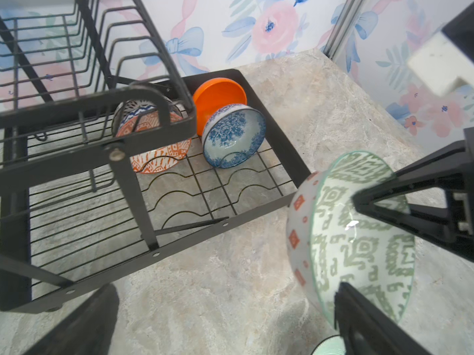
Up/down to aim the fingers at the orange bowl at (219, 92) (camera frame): up
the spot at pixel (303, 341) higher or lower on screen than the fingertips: lower
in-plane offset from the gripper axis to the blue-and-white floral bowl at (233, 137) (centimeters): 1 right, 6 down
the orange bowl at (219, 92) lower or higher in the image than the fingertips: higher
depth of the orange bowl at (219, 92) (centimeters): 39
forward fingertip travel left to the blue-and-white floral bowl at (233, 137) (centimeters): 33
